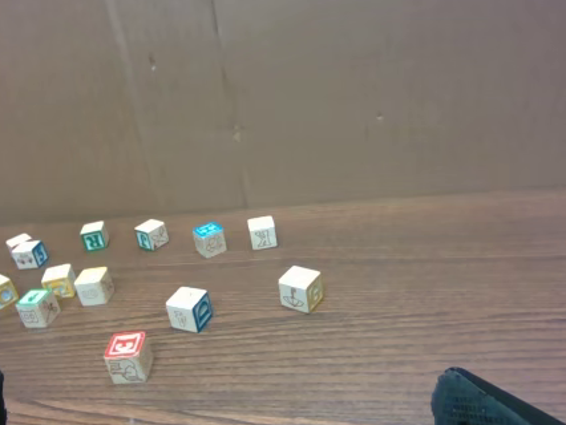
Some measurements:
the pale cream cube at pixel column 261, row 225 left-right offset from the gripper axis - Right 1.4 in
the teal-faced cube at pixel column 210, row 243 L/R of the gripper - Left
the pale cream cube at pixel column 261, row 225 along-axis offset from fingertips - 15.9 in
forward reach from the gripper tips to the teal-faced cube at pixel column 210, row 243 - 15.9 in
